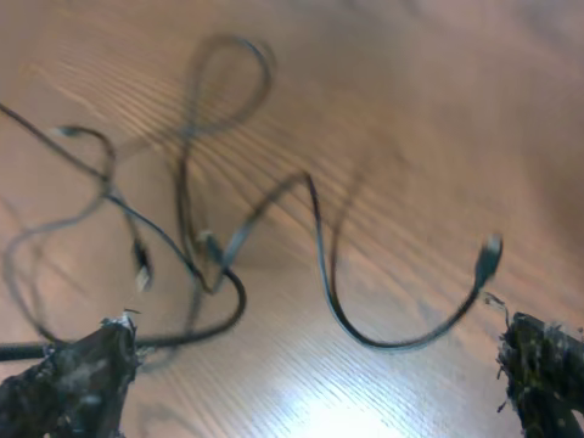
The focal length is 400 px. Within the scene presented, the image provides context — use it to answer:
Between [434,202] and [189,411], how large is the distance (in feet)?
0.907

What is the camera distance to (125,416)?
38.7 cm

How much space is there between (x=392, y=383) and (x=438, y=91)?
227 mm

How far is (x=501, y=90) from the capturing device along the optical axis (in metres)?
0.287

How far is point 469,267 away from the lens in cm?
26.8

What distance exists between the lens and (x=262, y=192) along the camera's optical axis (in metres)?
0.374

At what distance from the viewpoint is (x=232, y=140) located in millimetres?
411

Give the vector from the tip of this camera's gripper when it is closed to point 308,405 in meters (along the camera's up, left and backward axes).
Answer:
(-0.108, -0.009, -0.205)

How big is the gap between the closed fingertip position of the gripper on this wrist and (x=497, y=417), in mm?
209

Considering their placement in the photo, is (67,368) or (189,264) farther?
(189,264)

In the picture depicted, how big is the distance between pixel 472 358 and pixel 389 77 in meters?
0.232

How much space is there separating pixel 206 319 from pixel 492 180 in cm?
26.9

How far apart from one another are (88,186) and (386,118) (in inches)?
15.44

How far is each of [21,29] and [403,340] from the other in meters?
0.781

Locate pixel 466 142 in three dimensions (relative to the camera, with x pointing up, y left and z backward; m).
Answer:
(0.057, -0.131, -0.291)

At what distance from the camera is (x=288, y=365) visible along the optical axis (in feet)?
1.037

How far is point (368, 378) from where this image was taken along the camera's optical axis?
283mm

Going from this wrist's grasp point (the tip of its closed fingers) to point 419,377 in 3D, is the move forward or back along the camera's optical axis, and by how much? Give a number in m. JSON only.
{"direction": "forward", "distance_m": 0.171}

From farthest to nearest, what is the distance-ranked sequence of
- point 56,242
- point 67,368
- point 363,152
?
point 56,242
point 363,152
point 67,368

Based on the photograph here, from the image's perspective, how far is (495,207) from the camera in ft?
0.884

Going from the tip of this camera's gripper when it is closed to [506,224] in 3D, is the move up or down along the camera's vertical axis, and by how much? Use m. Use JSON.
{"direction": "up", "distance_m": 0.031}

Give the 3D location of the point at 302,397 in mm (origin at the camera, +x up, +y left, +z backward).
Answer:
(-138, -8, -304)

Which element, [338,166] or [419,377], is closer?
[419,377]

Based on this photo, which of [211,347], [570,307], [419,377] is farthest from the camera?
[211,347]

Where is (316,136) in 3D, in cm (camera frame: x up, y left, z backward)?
(7.5, -2.3, -35.9)

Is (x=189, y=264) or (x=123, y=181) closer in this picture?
(x=189, y=264)

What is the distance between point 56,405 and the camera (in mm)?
64
